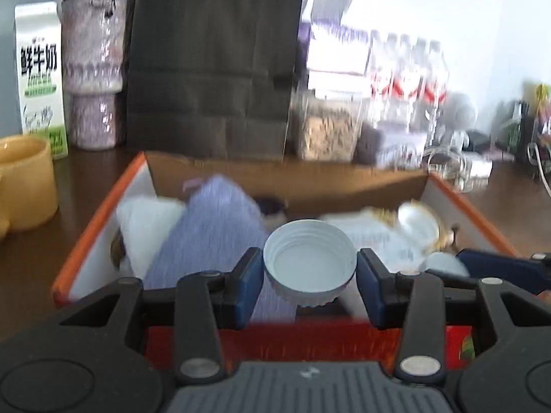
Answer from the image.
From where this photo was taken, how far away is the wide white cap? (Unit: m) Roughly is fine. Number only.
0.14
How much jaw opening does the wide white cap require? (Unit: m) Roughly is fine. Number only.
0.03
